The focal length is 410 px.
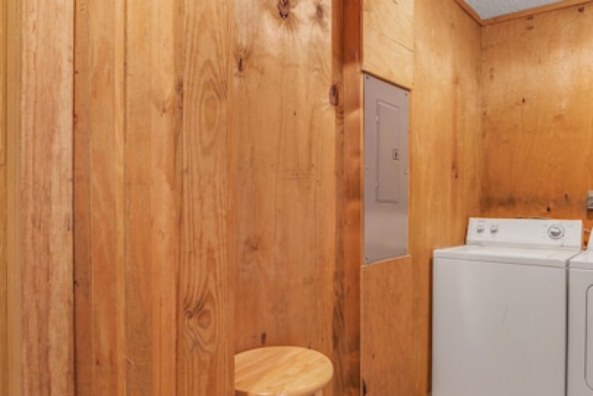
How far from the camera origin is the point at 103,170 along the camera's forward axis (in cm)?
96

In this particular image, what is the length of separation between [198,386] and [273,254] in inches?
19.1

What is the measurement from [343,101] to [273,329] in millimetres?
843

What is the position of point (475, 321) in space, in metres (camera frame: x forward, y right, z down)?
(1.94, 0.88, 0.61)

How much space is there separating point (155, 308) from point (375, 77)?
1.18 m

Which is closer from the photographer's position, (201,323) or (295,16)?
(201,323)

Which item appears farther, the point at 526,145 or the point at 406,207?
the point at 526,145

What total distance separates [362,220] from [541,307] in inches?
38.2

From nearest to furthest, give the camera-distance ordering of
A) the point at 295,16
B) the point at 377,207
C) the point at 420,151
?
the point at 295,16
the point at 377,207
the point at 420,151

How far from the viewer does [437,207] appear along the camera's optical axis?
7.04 feet

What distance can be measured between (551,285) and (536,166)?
976 millimetres

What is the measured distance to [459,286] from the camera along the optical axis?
2.01m

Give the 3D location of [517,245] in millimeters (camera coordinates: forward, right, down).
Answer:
(2251, 1273, 274)

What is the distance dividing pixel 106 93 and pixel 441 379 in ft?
6.53

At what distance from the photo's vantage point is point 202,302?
0.88m

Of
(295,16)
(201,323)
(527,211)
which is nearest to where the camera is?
(201,323)

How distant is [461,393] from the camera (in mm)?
1985

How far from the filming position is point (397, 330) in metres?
1.71

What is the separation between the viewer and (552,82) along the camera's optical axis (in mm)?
2381

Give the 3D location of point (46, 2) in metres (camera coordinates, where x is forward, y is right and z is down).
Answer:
(0.99, -0.55, -0.43)

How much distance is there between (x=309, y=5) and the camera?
1.40 meters

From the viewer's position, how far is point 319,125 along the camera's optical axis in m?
1.45

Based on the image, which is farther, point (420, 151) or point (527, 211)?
point (527, 211)
